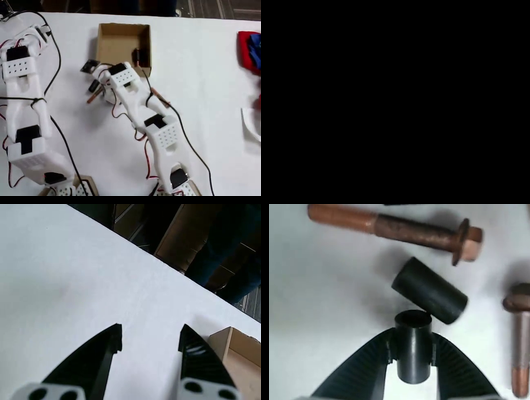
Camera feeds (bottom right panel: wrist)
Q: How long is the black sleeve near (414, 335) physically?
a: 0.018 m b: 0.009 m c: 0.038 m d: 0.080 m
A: c
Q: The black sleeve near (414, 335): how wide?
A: 0.021 m
